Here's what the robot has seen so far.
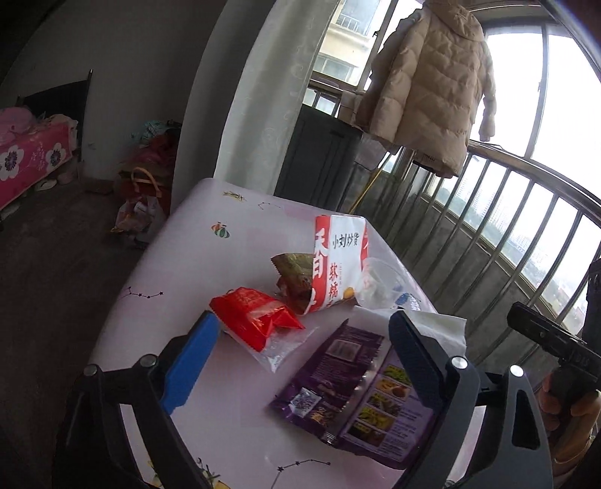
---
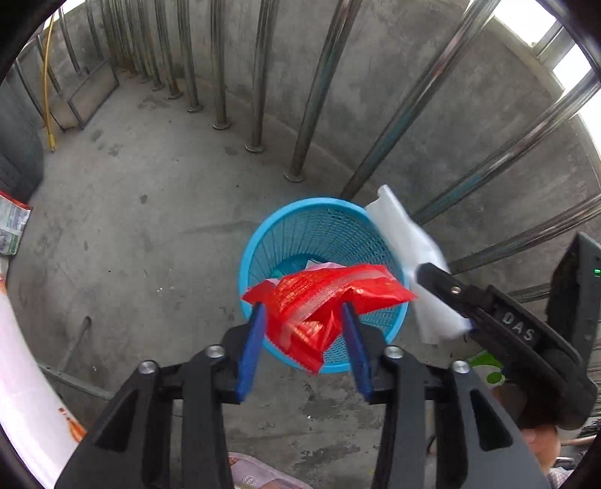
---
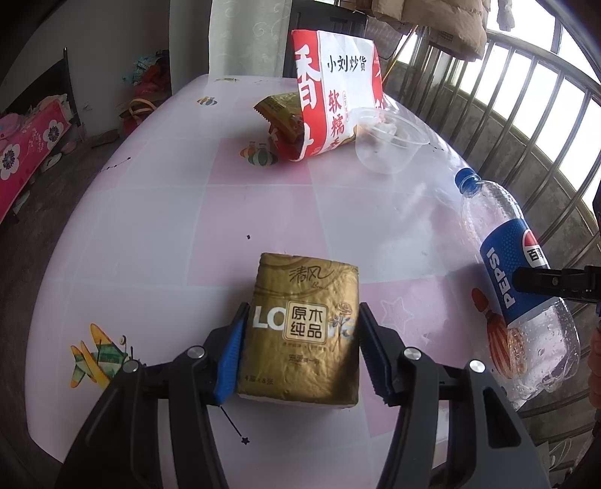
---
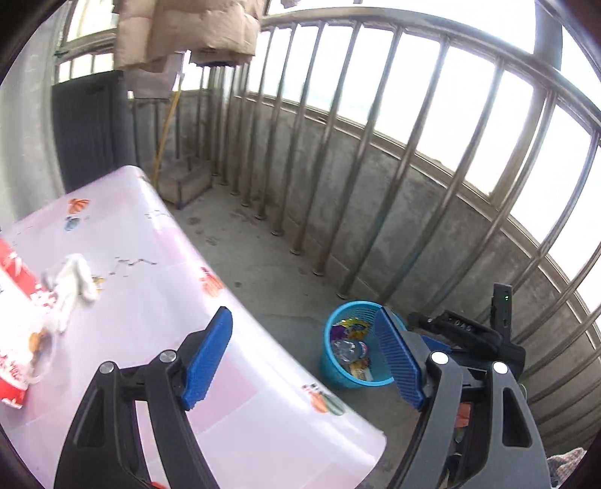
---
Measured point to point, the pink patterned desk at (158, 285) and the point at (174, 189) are 963 mm apart.
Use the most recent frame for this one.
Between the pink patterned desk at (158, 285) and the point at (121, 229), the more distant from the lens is the point at (121, 229).
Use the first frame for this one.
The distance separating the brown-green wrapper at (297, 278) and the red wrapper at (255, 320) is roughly 98 mm.
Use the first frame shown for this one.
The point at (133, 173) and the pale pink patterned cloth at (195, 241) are 934 mm apart.
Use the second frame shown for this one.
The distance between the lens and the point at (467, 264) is 449 mm.
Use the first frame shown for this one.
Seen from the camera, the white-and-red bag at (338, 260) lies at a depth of 279 mm.
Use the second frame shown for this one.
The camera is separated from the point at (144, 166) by 464 mm.
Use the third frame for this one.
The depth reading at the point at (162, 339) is 105 mm.
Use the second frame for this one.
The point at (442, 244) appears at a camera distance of 532 mm.
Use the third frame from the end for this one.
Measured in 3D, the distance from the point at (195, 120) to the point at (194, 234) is 364 mm.
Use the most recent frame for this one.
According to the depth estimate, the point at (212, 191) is 1209 mm from the camera.
